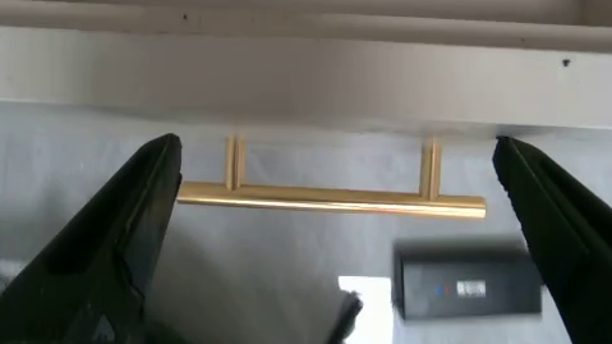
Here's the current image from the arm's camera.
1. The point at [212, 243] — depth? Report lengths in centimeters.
The distance from the camera to the point at [212, 243] is 66.5 centimetres.
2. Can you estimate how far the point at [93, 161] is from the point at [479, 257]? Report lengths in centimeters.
The direct distance between the point at [479, 257] and the point at [93, 161] works out to 64.1 centimetres.
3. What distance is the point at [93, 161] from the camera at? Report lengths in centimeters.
The scene depth at the point at [93, 161] is 67.4 centimetres.
